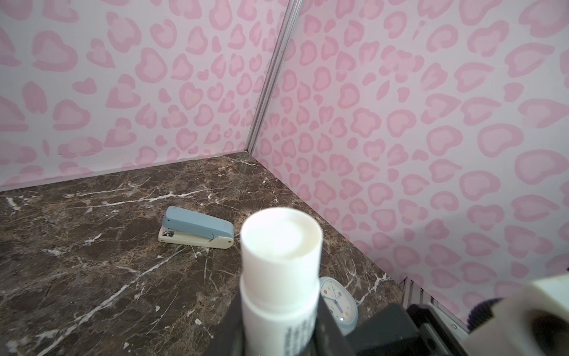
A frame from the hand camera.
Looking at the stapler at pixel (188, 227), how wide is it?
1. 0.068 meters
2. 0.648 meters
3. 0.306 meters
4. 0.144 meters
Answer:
1
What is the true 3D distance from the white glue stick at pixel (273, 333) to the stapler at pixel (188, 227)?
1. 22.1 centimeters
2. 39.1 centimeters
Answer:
2
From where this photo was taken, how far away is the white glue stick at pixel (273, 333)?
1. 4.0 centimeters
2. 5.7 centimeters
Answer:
2
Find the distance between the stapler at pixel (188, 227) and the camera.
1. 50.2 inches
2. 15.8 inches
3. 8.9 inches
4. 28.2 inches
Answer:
2
